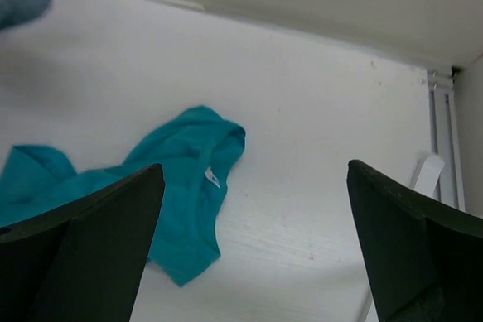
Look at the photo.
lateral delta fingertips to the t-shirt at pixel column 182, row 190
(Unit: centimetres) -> left by 10.2
